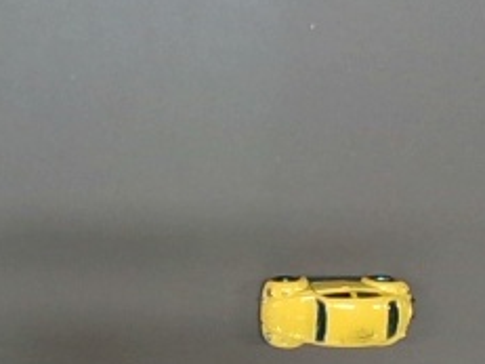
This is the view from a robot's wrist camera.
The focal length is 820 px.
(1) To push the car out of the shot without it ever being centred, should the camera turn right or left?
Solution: Left.
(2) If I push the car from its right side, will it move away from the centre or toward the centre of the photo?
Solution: Toward the centre.
